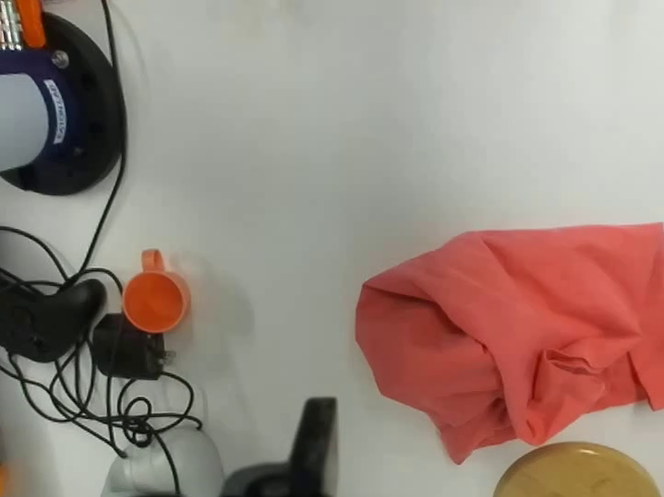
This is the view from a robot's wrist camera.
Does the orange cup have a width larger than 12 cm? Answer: no
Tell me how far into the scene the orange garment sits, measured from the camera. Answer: 51.6 cm
